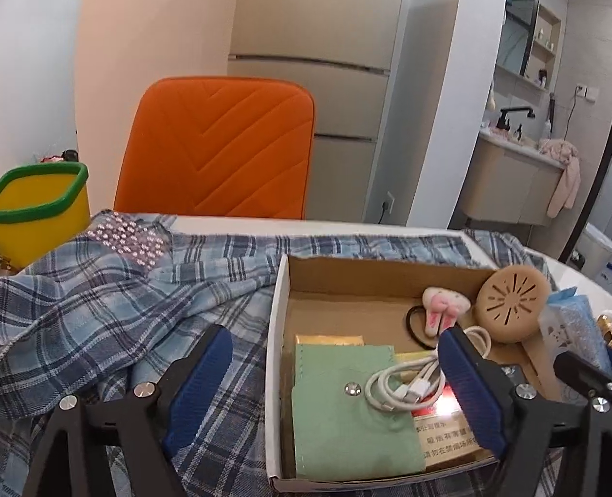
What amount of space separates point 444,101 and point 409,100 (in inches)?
9.73

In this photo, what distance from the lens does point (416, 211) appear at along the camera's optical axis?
1238 mm

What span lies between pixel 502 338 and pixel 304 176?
12.26 inches

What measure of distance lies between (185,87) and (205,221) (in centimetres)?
23.9

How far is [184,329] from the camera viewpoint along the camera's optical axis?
0.22 metres

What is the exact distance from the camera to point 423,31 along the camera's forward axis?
1.00 meters

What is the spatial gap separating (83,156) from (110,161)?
0.19 metres

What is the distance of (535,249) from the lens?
5.314 feet

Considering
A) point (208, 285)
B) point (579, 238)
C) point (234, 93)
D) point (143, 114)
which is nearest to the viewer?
point (208, 285)

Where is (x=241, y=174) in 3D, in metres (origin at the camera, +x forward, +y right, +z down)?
(0.419, -0.095, -0.107)

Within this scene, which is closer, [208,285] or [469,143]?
[208,285]

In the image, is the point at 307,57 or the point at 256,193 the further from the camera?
the point at 307,57

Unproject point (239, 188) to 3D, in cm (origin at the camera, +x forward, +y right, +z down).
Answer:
(42.6, -9.8, -8.8)

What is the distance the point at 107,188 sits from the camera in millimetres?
1400

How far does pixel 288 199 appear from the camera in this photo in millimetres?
406

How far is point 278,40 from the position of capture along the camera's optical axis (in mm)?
739

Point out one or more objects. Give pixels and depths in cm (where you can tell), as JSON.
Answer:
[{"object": "green pouch", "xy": [349, 414], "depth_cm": 15.0}, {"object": "bunny hair tie", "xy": [441, 310]}, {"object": "orange chair", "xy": [216, 147], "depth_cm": 42.1}, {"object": "cardboard box", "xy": [280, 312]}, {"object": "blue plaid shirt", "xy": [91, 302], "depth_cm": 18.4}, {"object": "tan round case", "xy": [512, 306], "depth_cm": 22.8}]

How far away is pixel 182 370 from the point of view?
8.0cm
